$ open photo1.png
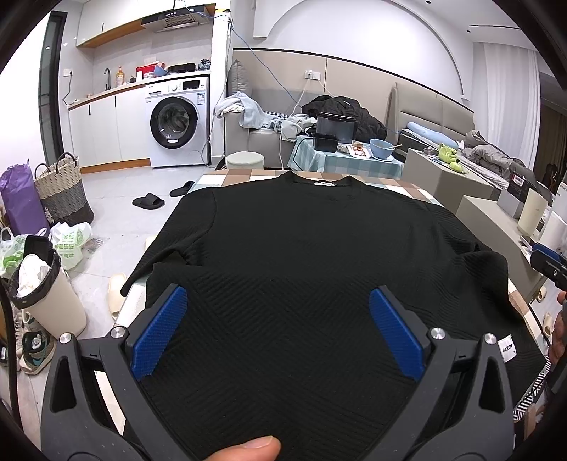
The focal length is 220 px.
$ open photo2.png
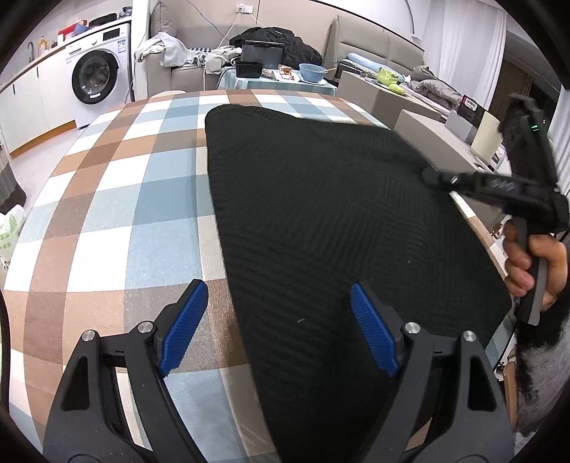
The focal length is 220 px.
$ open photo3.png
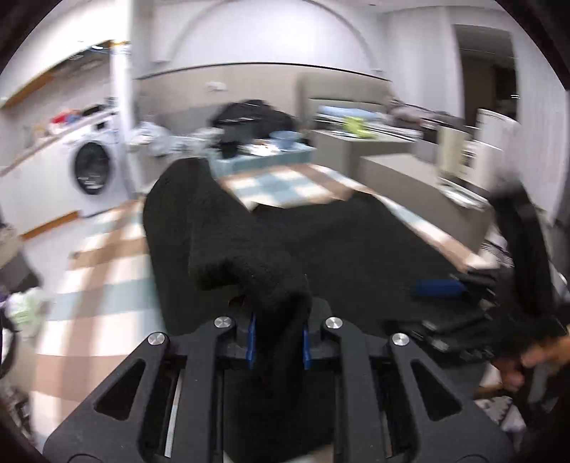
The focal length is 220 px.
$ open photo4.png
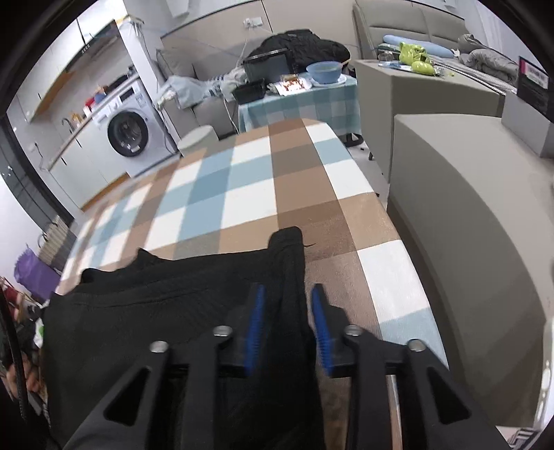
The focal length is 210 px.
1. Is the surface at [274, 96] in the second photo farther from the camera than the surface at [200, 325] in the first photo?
yep
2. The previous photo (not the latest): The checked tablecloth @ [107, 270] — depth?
roughly 284 millimeters
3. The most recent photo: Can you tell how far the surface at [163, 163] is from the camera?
roughly 1745 millimeters
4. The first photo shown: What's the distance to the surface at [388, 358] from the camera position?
roughly 211 millimeters
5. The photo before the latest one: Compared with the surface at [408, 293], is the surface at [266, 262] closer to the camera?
yep
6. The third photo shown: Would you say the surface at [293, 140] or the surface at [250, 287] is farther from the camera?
the surface at [293, 140]
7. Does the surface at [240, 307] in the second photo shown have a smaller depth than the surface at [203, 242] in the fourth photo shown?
yep
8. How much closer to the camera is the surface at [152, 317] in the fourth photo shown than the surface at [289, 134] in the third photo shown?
1236 millimeters
